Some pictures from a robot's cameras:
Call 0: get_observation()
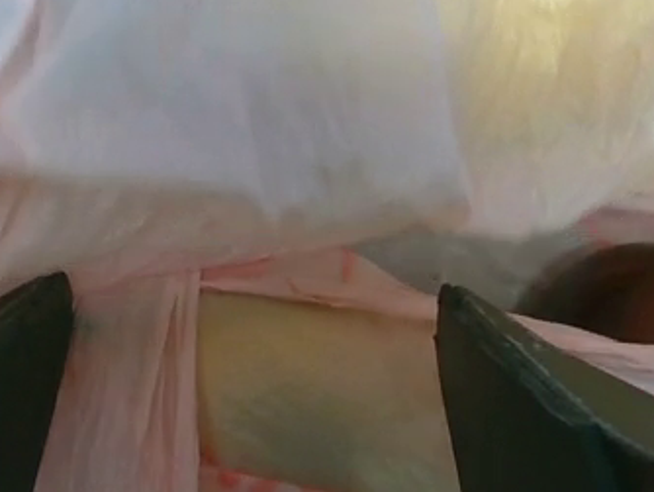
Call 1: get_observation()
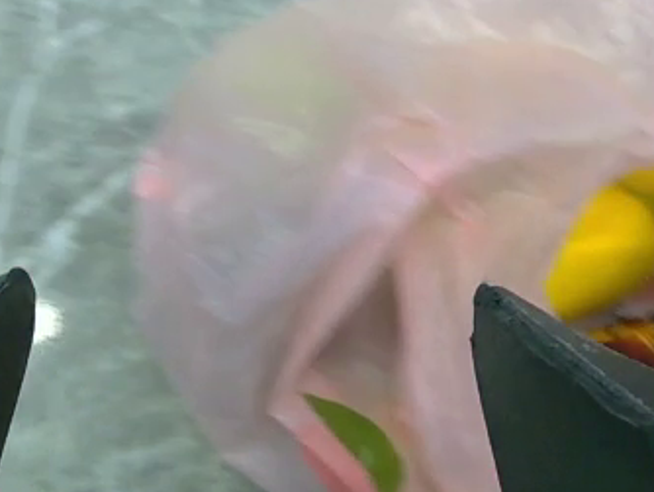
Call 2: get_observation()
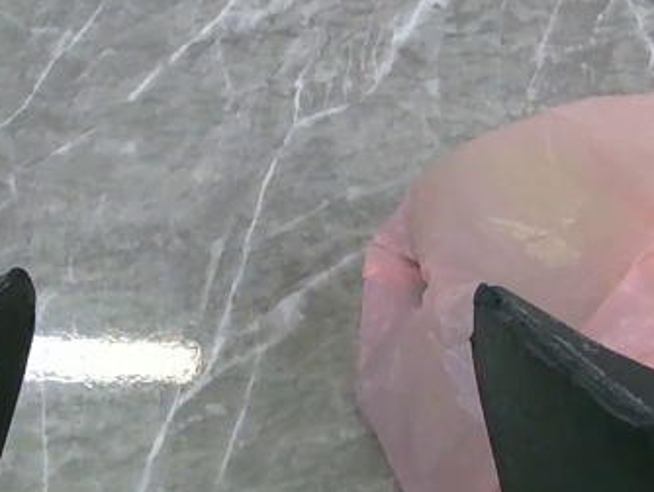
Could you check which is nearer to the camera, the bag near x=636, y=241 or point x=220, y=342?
bag near x=636, y=241
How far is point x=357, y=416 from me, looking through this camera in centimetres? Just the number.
34.8
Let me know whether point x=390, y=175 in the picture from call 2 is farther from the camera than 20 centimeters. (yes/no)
Yes
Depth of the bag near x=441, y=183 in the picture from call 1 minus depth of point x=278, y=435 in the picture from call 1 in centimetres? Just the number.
-5.4
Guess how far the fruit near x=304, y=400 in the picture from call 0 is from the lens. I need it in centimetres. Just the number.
15.8
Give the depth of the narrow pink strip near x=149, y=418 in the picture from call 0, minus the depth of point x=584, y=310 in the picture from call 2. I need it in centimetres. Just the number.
-11.7
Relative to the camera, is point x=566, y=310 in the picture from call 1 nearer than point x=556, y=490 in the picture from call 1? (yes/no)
No
